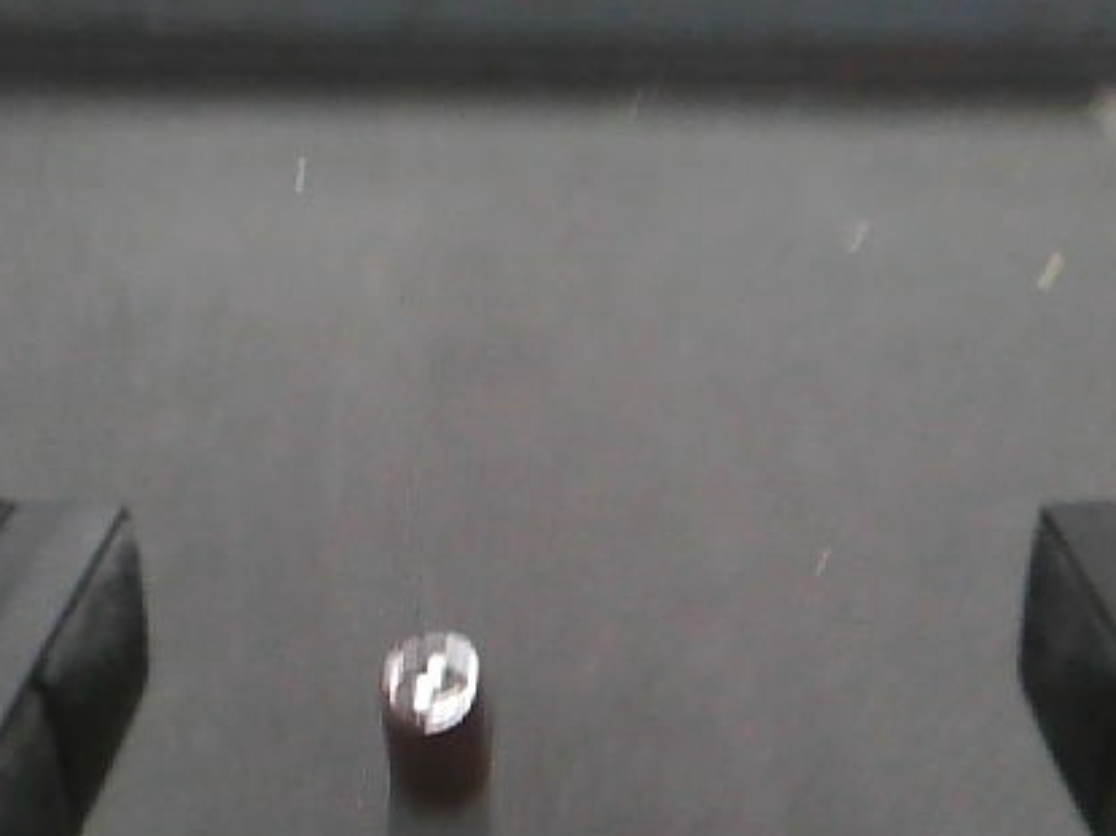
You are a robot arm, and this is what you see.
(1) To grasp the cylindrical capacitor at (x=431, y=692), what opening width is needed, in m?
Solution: 0.032 m
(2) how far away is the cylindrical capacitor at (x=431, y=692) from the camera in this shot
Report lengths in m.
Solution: 0.419 m
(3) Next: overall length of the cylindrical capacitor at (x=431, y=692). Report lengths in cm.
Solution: 5.3 cm
